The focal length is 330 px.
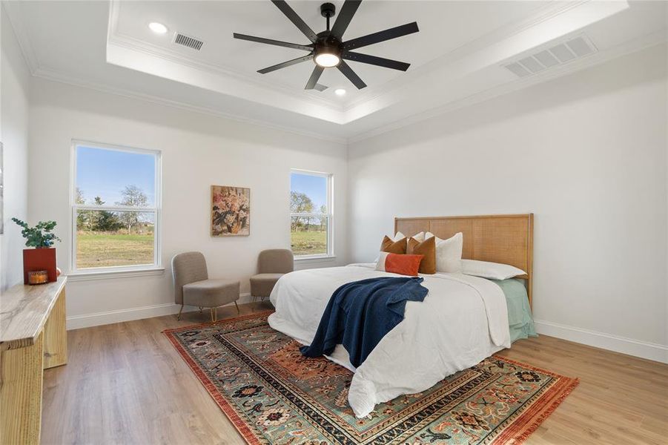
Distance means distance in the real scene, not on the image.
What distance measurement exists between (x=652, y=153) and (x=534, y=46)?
1.43 m

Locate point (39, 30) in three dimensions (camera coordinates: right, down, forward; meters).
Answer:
(-2.56, -1.67, 2.91)

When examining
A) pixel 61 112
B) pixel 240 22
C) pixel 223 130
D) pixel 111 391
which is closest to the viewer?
pixel 111 391

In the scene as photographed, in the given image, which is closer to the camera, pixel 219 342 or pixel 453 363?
pixel 453 363

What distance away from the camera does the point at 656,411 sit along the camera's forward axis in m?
2.17

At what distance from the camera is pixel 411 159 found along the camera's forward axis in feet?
17.0

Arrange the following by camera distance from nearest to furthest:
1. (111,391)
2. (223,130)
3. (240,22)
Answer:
1. (111,391)
2. (240,22)
3. (223,130)

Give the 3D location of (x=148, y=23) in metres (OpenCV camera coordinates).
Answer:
(-1.77, -1.90, 3.20)

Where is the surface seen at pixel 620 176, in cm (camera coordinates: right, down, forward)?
(272, -44, 317)

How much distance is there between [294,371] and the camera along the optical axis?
2.70 m

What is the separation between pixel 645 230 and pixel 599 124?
1.09 meters

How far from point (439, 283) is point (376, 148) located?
10.9ft

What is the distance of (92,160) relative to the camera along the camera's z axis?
13.3ft

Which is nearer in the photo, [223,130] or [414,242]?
[414,242]

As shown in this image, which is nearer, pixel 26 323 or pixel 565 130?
pixel 26 323

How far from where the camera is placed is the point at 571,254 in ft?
11.4

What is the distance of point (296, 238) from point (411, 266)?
8.46 feet

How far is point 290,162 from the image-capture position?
221 inches

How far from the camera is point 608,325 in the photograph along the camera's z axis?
127 inches

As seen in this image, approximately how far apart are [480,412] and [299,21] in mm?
3053

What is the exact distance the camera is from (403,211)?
208 inches

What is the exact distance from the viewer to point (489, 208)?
13.7 ft

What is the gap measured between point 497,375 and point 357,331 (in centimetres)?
118
